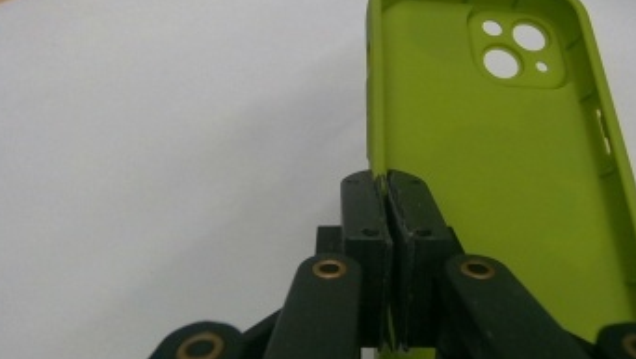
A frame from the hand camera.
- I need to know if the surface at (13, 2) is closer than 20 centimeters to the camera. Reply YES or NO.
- NO
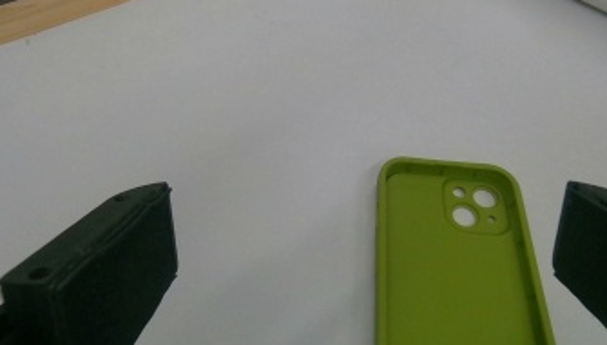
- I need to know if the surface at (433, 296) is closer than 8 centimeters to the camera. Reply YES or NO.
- NO
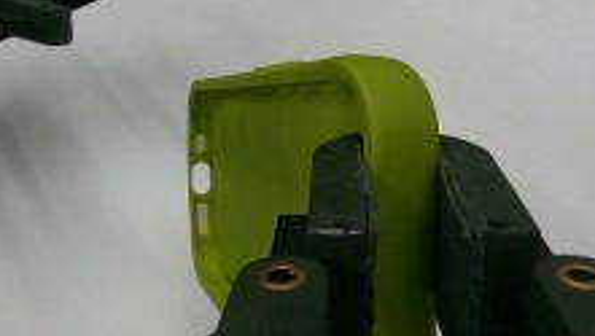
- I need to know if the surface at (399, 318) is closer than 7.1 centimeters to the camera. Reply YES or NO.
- NO
